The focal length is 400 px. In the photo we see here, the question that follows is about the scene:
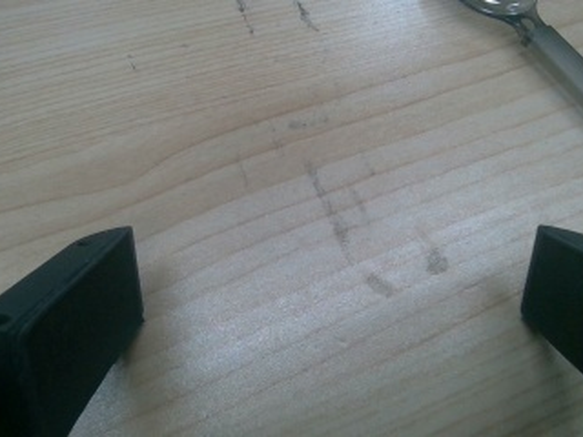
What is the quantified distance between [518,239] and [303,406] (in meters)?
0.072

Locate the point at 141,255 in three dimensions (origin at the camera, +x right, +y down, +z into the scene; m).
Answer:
(-0.041, 0.010, 0.107)

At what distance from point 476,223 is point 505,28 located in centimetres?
8.2

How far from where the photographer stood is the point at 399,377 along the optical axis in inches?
3.70

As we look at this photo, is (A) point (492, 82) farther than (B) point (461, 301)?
Yes

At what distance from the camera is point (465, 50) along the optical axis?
138 millimetres

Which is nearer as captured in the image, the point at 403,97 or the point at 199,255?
the point at 199,255

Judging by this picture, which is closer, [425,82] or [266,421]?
[266,421]

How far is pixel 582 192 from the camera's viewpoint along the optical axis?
11.4 centimetres

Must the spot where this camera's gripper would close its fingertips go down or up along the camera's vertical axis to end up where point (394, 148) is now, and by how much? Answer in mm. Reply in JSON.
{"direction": "up", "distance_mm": 29}

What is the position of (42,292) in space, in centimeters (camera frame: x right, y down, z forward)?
(-3.9, 1.2, 6.1)

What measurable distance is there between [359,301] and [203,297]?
0.040m

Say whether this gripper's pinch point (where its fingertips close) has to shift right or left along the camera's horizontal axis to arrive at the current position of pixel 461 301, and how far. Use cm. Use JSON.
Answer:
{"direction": "right", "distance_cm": 3.5}

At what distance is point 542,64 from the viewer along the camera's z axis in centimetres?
13.5

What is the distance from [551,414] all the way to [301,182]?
0.084 metres

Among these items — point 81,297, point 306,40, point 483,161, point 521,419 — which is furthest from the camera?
point 306,40

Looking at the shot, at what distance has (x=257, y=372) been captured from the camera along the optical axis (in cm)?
9.5

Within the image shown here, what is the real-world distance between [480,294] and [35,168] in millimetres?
132

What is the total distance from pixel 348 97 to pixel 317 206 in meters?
0.041

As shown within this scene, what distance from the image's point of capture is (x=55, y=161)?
119 millimetres

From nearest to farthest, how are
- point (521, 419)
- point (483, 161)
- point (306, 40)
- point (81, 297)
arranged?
point (81, 297)
point (521, 419)
point (483, 161)
point (306, 40)

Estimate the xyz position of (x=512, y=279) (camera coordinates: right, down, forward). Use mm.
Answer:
(58, 16, 103)

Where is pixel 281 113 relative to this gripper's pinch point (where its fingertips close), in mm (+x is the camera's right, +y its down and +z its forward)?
(-12, -41, 13)

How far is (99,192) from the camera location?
0.115 m

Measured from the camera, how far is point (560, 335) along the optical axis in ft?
0.240

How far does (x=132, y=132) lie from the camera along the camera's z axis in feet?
0.406

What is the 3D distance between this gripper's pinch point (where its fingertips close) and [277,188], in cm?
2.1
